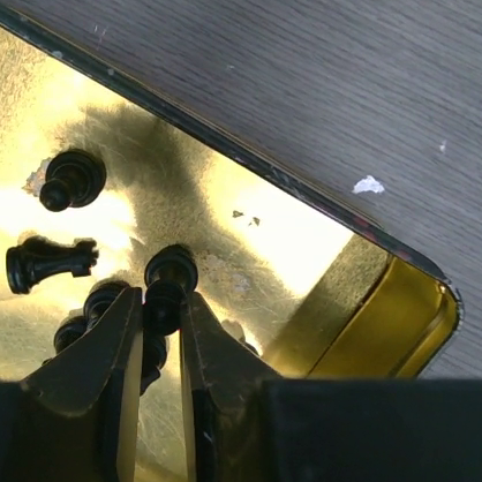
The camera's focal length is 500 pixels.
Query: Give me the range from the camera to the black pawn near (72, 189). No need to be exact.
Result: 16 cm.
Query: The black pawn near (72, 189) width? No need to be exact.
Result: 2 cm.
